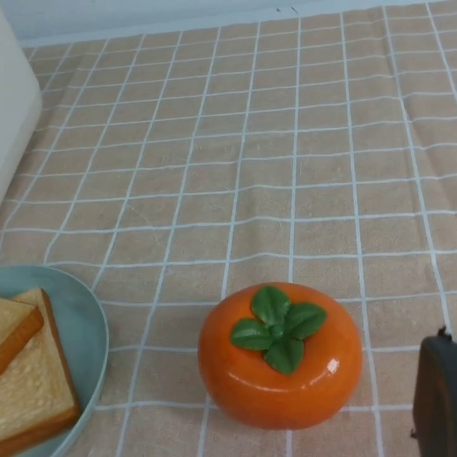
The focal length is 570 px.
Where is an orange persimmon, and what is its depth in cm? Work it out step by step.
Position in the image: (278, 341)
Endpoints: (198, 356), (362, 356)
Size in pixels = 362 - 198 = 164 px
Real size ≈ 8.7 cm
Distance = focal length × real size / size in pixels = 570 × 8.7 / 164 = 30.2 cm
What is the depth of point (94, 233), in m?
0.471
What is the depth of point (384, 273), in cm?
39.1
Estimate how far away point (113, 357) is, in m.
0.376
